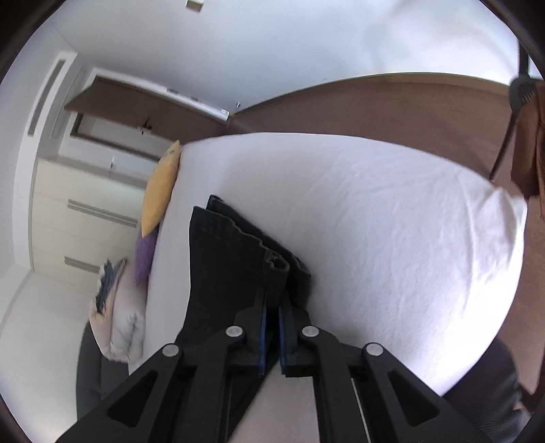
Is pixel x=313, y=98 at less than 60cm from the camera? no
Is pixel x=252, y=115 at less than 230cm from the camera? yes
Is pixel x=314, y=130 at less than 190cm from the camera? yes
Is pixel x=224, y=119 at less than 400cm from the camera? yes
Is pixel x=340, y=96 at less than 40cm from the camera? no
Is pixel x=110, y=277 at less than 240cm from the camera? yes
